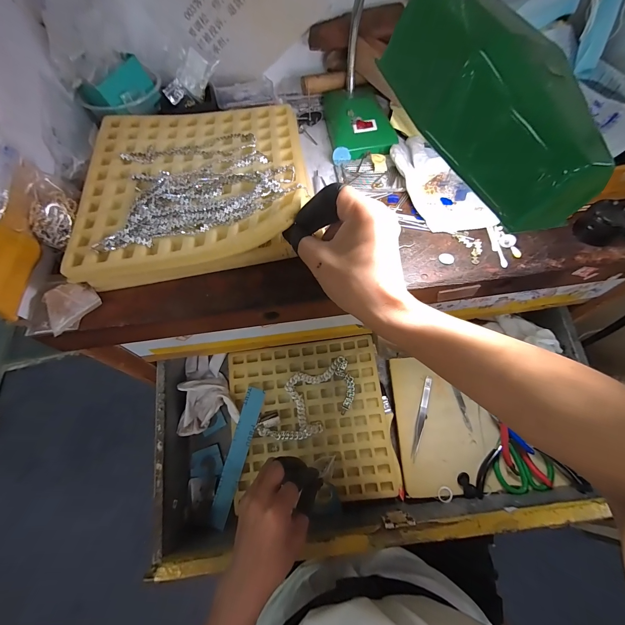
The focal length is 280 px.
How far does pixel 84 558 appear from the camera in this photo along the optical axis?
1.016 m

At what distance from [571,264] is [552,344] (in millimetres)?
185

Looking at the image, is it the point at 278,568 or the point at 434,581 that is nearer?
the point at 278,568

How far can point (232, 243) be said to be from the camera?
284mm

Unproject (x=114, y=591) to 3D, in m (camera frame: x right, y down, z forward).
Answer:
(-0.707, 0.996, 1.007)

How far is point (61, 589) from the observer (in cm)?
96.6

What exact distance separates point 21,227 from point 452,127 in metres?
0.395

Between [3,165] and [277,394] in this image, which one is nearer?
[3,165]

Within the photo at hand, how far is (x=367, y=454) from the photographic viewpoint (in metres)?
0.466

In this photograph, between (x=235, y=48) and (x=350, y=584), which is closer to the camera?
(x=350, y=584)

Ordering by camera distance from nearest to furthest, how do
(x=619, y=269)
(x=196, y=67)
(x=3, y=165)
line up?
(x=3, y=165), (x=619, y=269), (x=196, y=67)

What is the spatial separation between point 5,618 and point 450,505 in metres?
1.461

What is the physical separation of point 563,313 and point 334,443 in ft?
1.408

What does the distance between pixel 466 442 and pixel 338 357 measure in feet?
0.798

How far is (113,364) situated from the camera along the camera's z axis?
1.356 feet

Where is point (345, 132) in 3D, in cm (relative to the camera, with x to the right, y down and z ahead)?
(4.5, -24.7, 38.8)

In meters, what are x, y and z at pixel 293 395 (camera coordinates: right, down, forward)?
(-0.033, 0.144, 0.489)

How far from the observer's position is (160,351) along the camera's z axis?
1.329 ft

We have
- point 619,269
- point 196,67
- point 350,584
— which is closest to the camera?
point 619,269

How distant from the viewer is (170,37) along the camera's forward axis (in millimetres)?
401

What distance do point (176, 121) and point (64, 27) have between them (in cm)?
15.2

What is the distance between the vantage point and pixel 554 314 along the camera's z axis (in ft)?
1.541

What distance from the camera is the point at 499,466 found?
439 mm
